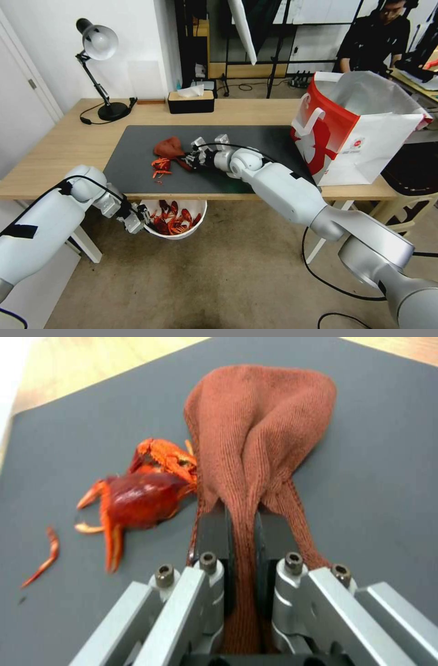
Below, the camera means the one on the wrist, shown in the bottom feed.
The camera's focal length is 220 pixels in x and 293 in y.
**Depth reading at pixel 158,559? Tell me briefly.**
Pixel 158,559 sits about 138 millimeters away.

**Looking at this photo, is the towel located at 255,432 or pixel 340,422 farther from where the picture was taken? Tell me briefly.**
It's pixel 340,422.

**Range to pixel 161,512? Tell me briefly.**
I'd estimate 149 millimeters.

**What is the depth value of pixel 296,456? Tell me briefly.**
149 millimeters from the camera.

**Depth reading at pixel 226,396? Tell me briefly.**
Looks like 151 millimeters.

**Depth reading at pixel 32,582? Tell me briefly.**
Pixel 32,582 sits about 138 millimeters away.

